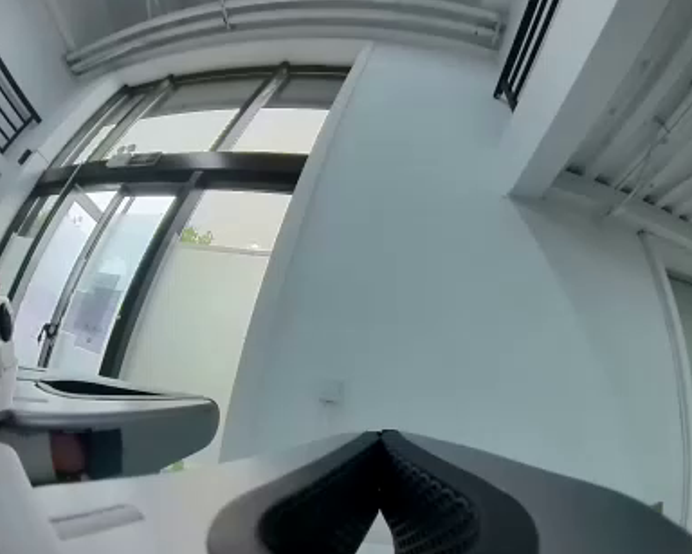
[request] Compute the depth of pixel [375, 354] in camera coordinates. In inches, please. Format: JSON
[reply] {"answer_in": 39.1}
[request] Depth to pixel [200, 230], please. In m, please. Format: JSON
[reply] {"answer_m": 1.767}
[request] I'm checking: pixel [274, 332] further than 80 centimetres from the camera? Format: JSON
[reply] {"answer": true}
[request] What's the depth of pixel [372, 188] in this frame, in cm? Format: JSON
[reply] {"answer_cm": 136.9}
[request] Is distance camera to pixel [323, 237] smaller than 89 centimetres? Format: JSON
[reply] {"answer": false}
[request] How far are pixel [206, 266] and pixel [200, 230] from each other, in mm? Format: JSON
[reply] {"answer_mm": 310}
